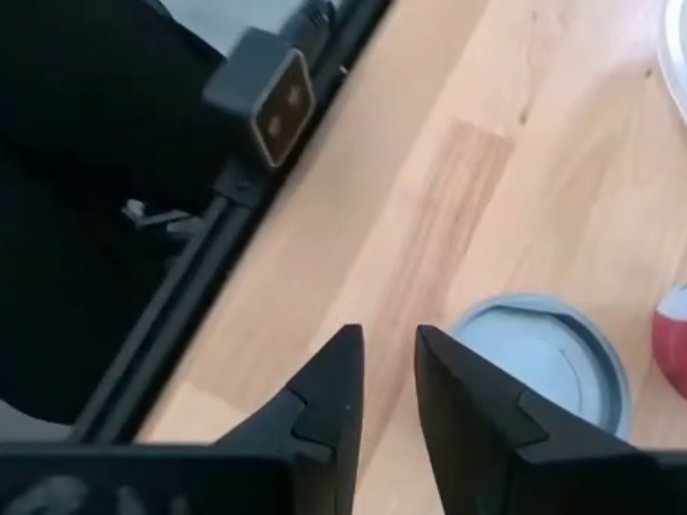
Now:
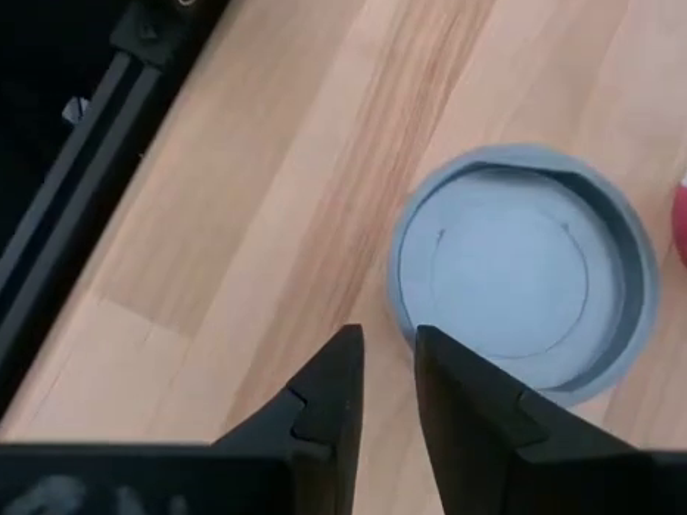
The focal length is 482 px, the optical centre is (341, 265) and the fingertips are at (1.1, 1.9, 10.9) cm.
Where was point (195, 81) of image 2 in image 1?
[274, 217]
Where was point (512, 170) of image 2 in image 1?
[522, 311]
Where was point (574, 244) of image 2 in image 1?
[569, 363]
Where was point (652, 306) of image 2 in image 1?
[628, 412]
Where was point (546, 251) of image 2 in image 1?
[548, 367]
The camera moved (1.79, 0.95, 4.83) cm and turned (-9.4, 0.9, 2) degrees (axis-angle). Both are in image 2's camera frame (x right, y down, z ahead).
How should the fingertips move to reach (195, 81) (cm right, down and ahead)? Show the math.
Match in image 1: (274, 217)
Lens distortion: small
Without the rotation = (274, 217) rotated by (9.4, -0.9, -2) degrees = (261, 137)
Shift in x = 261 - 195 = 66 px
Pixels from centre = 261 - 341 = -80 px
Depth = (focal length * move right - pixels from centre * move ahead) / shift = (482 * 1.79 - (-80) * 4.83) / 66 = (862.78 - (-386.4)) / 66 = 1249.18 / 66 = 18.9 cm
Right of the camera = (x - centre x) * depth / focal length = (195 - 341) * 18.9 / 482 = -5.7 cm
Down from the camera = (y - centre y) * depth / focal length = (81 - 265) * 18.9 / 482 = -7.2 cm
From the fingertips = (right, down, depth) - fingertips = (-5.7, -7.2, 18.9) - (1.1, 1.9, 10.9) = (-6.8, -9.1, 8.0) cm
Between the fingers? no
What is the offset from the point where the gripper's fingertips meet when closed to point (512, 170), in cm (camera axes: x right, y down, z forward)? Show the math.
Match in image 1: (522, 311)
Lens distortion: small
Without the rotation = (522, 311) rotated by (9.4, -0.9, -2) degrees = (513, 226)
Shift in y = 226 - 170 = 56 px
Pixels from centre = 226 - 265 = -39 px
Depth = (focal length * move down - pixels from centre * move ahead) / shift = (482 * 0.95 - (-39) * 4.83) / 56 = (457.9 - (-188.37)) / 56 = 646.27 / 56 = 11.5 cm
Right of the camera = (x - centre x) * depth / focal length = (512 - 341) * 11.5 / 482 = 4.1 cm
Down from the camera = (y - centre y) * depth / focal length = (170 - 265) * 11.5 / 482 = -2.3 cm
From the fingertips = (right, down, depth) - fingertips = (4.1, -2.3, 11.5) - (1.1, 1.9, 10.9) = (3.0, -4.2, 0.6) cm
Between the fingers? no
